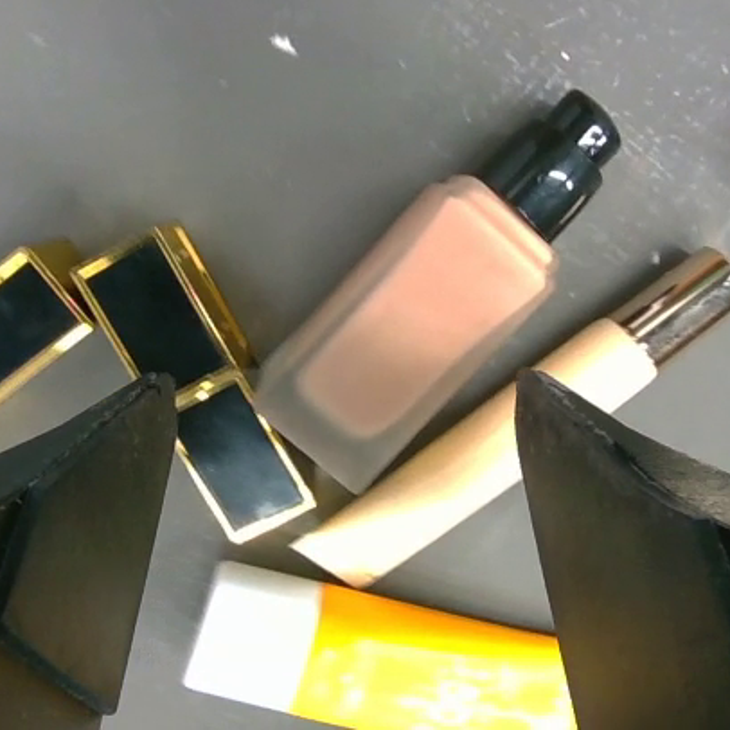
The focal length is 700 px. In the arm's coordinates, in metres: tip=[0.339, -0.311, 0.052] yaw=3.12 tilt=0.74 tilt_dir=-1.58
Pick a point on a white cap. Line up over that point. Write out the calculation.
White cap: at (259, 626)
Going straight down, the gripper lands at: (343, 382)
Gap right in the image ~ -0.022 m
Gap up in the image ~ -0.066 m
Image right, in the arm's axes = (cos(yaw), sin(yaw)) = (cos(3.12), sin(3.12)) = (-1.000, 0.022)
Image up, in the arm's axes = (-sin(yaw), cos(yaw)) = (-0.022, -1.000)
Move = gap right * image right + gap up * image up = -0.022 * (-1.000, 0.022) + (-0.066) * (-0.022, -1.000) = (0.023, 0.066) m
Target = tip + move = (0.339, -0.311) + (0.023, 0.066) = (0.362, -0.245) m
Length of the move = sqrt(0.023**2 + 0.066**2) = 0.070 m
Lined up before moving (within 0.02 m)? 0.070 >= 0.02, so no
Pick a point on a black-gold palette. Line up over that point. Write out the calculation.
Black-gold palette: at (159, 306)
Going straight down, the gripper lands at: (343, 382)
Gap right in the image ~ -0.040 m
Gap up in the image ~ 0.016 m
Image right, in the arm's axes = (cos(yaw), sin(yaw)) = (cos(3.12), sin(3.12)) = (-1.000, 0.022)
Image up, in the arm's axes = (-sin(yaw), cos(yaw)) = (-0.022, -1.000)
Move = gap right * image right + gap up * image up = -0.040 * (-1.000, 0.022) + 0.016 * (-0.022, -1.000) = (0.040, -0.017) m
Target = tip + move = (0.339, -0.311) + (0.040, -0.017) = (0.379, -0.328) m
Length of the move = sqrt(0.040**2 + (-0.017)**2) = 0.043 m
Lined up before moving (within 0.02 m)? 0.043 >= 0.02, so no
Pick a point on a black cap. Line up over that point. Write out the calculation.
Black cap: at (547, 171)
Going straight down, the gripper lands at: (343, 382)
Gap right in the image ~ 0.044 m
Gap up in the image ~ 0.046 m
Image right, in the arm's axes = (cos(yaw), sin(yaw)) = (cos(3.12), sin(3.12)) = (-1.000, 0.022)
Image up, in the arm's axes = (-sin(yaw), cos(yaw)) = (-0.022, -1.000)
Move = gap right * image right + gap up * image up = 0.044 * (-1.000, 0.022) + 0.046 * (-0.022, -1.000) = (-0.045, -0.045) m
Target = tip + move = (0.339, -0.311) + (-0.045, -0.045) = (0.294, -0.356) m
Length of the move = sqrt((-0.045)**2 + (-0.045)**2) = 0.064 m
Lined up before moving (within 0.02 m)? 0.064 >= 0.02, so no
